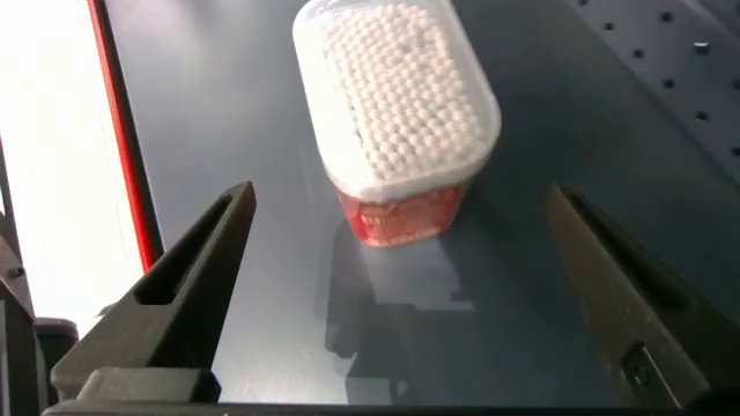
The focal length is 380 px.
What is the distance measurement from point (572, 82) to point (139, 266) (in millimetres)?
278

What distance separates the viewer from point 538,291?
0.186 m

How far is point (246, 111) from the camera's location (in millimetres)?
236

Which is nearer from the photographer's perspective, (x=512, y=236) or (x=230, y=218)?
(x=230, y=218)

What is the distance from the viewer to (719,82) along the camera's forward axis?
182 mm

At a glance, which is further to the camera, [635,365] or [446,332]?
[446,332]

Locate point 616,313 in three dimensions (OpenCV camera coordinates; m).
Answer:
(0.057, 0.024, 0.086)

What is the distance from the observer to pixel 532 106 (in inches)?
9.21

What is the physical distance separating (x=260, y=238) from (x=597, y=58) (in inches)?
9.15

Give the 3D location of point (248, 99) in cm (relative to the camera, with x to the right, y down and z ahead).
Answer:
(-7.5, -6.8, 23.9)

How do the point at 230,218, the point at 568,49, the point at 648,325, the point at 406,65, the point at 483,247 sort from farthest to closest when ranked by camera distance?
the point at 568,49, the point at 483,247, the point at 406,65, the point at 230,218, the point at 648,325

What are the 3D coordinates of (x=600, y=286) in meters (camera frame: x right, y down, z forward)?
(0.057, 0.019, 0.093)

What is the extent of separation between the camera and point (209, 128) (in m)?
0.232

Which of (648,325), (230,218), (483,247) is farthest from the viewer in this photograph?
(483,247)

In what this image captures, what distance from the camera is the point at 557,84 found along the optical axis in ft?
0.790

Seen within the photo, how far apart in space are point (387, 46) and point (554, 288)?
0.453 feet

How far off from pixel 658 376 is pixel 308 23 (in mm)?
164

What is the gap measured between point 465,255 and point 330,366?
3.37 inches

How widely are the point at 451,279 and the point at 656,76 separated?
6.32 inches

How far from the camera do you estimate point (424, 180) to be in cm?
13.7

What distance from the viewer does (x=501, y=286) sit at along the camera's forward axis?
18.8 cm

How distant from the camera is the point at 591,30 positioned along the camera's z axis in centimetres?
24.0

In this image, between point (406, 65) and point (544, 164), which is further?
point (544, 164)
